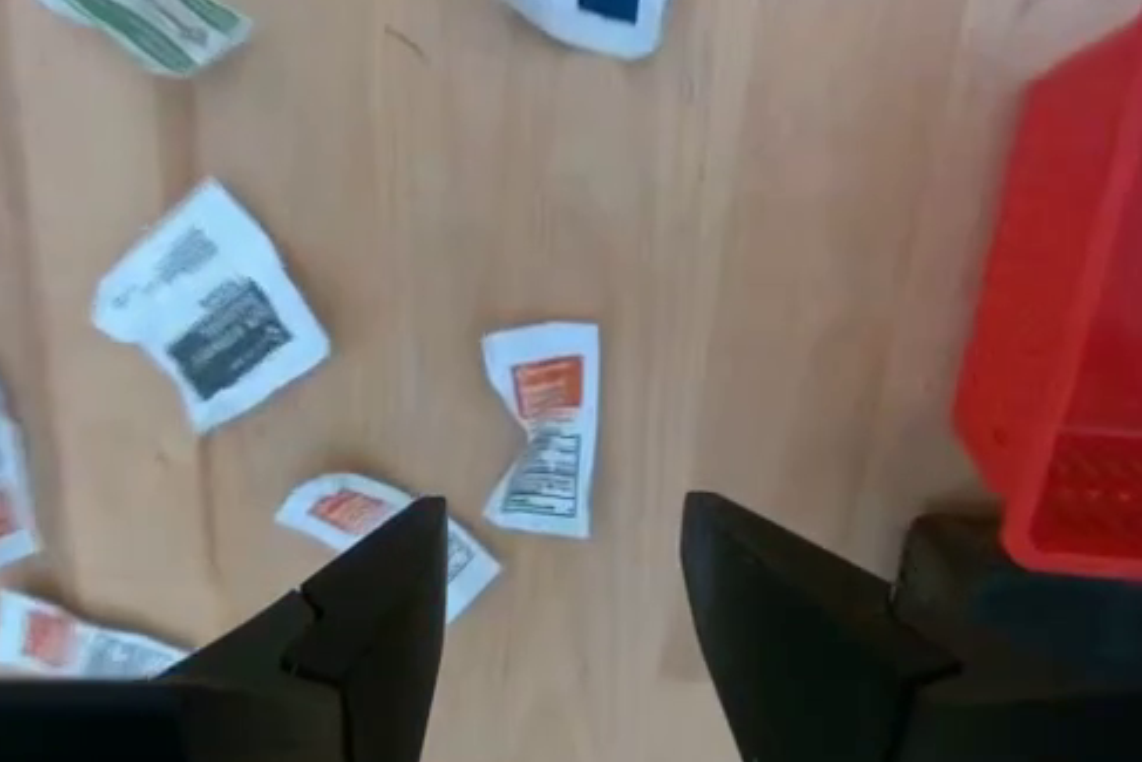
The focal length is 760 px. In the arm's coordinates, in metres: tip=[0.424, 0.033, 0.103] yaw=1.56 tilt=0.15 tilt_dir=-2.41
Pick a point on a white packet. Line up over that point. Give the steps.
White packet: at (545, 355)
Spot straight below the gripper: (565, 371)
Error right in the image ≈ -0.005 m
Error up in the image ≈ 0.004 m
Image right, in the arm's axes = (cos(yaw), sin(yaw)) = (cos(1.56), sin(1.56)) = (0.011, 1.000)
Image up, in the arm's axes = (-sin(yaw), cos(yaw)) = (-1.000, 0.011)
Move = error right × image right + error up × image up = -0.005 × (0.011, 1.000) + 0.004 × (-1.000, 0.011) = (-0.004, -0.005) m
New position = tip + move = (0.424, 0.033) + (-0.004, -0.005) = (0.420, 0.028) m
Length of the move = √((-0.004)² + (-0.005)²) = 0.006 m
Lined up before moving (within 0.02 m)? 0.006 < 0.02, so yes
